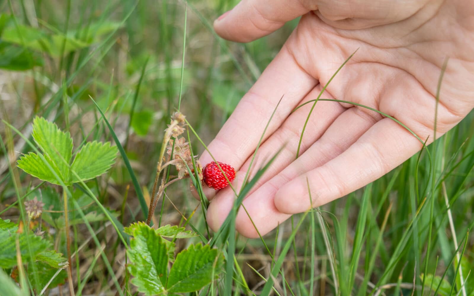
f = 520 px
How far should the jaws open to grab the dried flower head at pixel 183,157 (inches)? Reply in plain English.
Looks like 0.4 in.

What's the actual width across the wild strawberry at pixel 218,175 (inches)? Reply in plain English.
Maybe 0.6 in.

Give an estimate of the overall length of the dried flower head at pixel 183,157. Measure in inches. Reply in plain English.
My estimate is 0.9 in.

